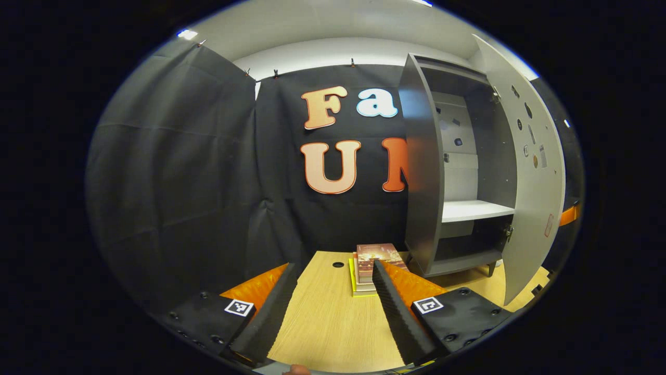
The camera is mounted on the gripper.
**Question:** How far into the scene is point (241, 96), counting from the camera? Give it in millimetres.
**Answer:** Roughly 702 millimetres from the viewpoint.

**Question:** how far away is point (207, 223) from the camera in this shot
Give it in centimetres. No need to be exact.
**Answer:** Maybe 51 centimetres.

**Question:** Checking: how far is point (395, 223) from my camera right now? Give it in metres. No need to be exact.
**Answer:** 0.79 metres from the camera.

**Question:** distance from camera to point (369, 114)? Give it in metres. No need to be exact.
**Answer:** Roughly 0.78 metres.

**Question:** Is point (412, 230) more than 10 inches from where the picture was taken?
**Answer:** Yes.

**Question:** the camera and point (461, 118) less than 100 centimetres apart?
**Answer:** Yes.

